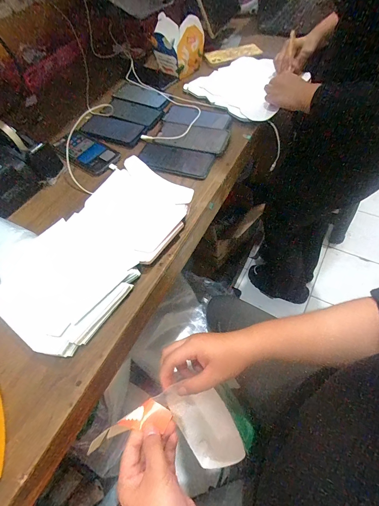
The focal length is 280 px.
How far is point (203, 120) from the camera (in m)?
0.673
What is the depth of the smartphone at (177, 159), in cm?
59.9
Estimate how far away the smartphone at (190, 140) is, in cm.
63.2
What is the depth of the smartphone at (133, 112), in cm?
69.2
